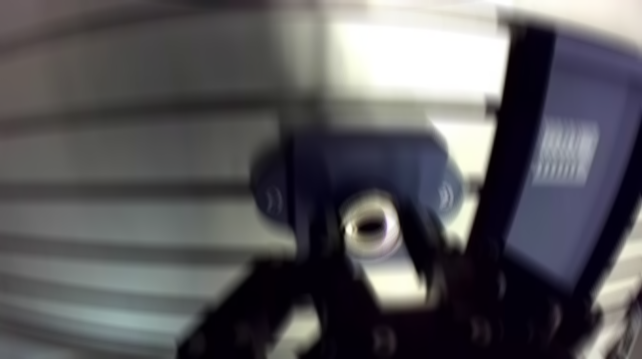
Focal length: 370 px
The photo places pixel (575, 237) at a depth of 8.8in.
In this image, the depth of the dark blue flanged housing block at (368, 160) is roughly 6.6in.
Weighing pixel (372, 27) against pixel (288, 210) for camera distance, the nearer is pixel (372, 27).
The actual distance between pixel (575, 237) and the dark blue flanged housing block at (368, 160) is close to 7.6in.
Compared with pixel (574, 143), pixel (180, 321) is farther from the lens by 3.0in.
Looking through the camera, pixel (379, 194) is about 6.7in away.
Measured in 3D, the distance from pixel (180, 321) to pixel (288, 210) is 5.8in.
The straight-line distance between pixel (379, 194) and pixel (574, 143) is 5.5in.
